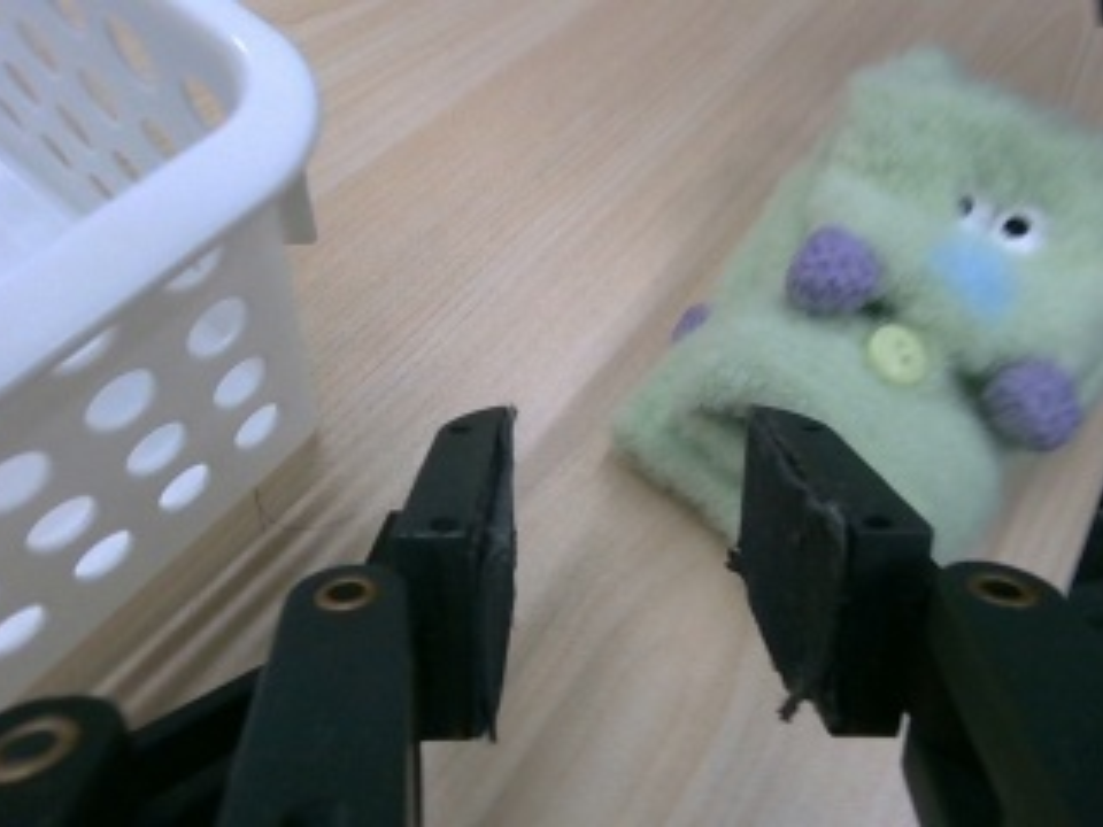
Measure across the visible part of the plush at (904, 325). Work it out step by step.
Real size ≈ 7.3 cm
Endpoints: (759, 220), (1066, 443)
Size in the image = √((1066 - 759)² + (443 - 220)²) = 379 px
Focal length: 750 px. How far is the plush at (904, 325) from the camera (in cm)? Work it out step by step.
Distance from the camera = focal length × real size / size in the image = 750 × 7.3 / 379 = 14.4 cm
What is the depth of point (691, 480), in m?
0.150
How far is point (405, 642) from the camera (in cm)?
6.1
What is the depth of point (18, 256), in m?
0.159
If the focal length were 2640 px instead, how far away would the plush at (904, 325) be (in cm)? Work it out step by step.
Distance from the camera = focal length × real size / size in the image = 2640 × 7.3 / 379 = 50.8 cm
